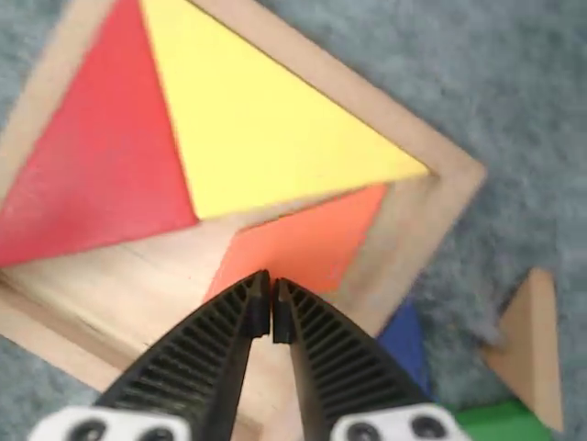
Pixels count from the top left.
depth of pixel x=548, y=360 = 11.7 centimetres
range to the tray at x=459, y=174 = 12.1 centimetres
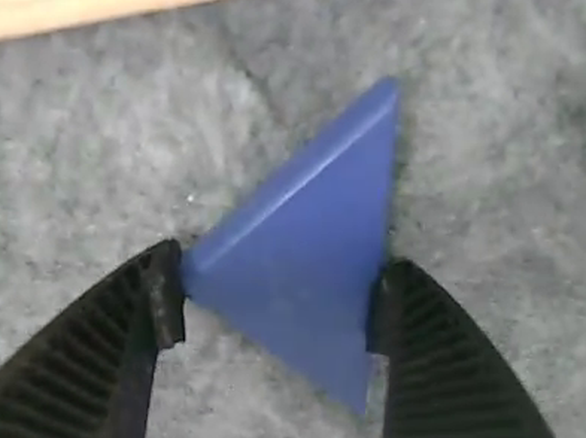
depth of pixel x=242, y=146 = 11.2 centimetres
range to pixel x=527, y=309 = 13.0 centimetres
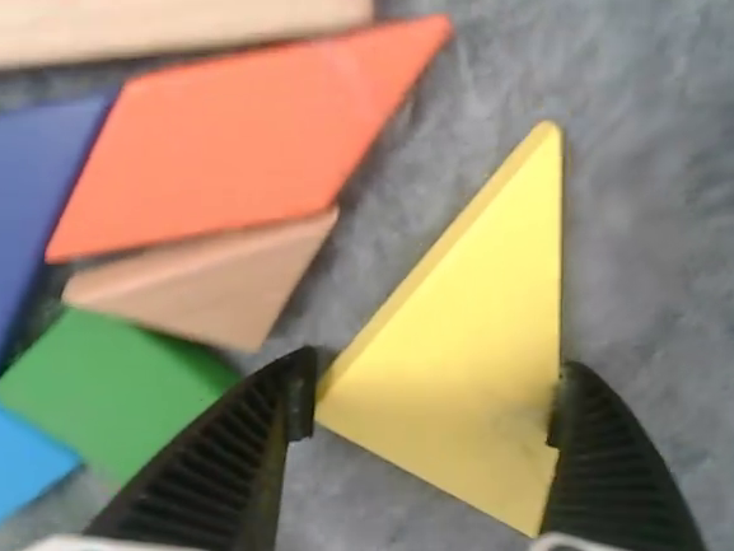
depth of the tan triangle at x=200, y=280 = 10.3 centimetres
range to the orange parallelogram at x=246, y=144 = 9.3 centimetres
